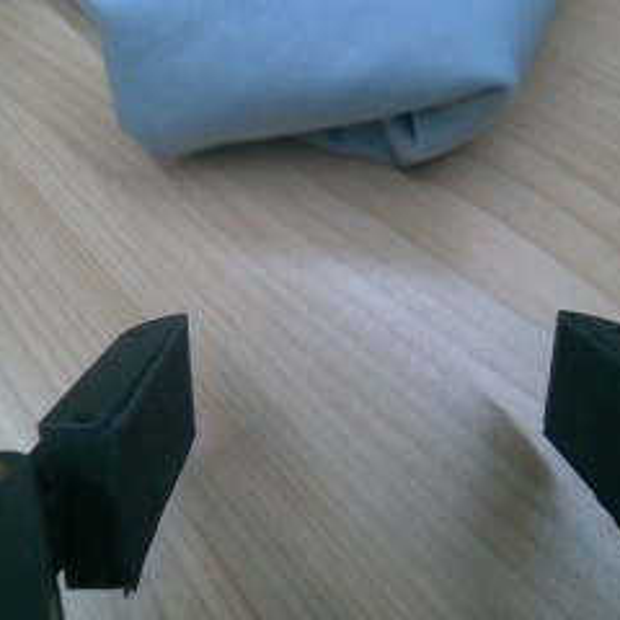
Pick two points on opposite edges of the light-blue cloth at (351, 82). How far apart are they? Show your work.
Physical size ≈ 8.6 cm
Edges: (109, 82), (517, 82)
Size in pixels = 517 − 109 = 408 px
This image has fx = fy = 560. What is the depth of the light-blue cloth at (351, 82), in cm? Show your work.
Depth = focal length × physical size ÷ size in pixels = 560 × 8.6 ÷ 408 = 11.8 cm
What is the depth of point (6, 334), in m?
0.120
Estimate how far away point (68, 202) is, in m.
0.137
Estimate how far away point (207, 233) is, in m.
0.133
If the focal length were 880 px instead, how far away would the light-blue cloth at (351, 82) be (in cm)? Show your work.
Depth = focal length × physical size ÷ size in pixels = 880 × 8.6 ÷ 408 = 18.5 cm
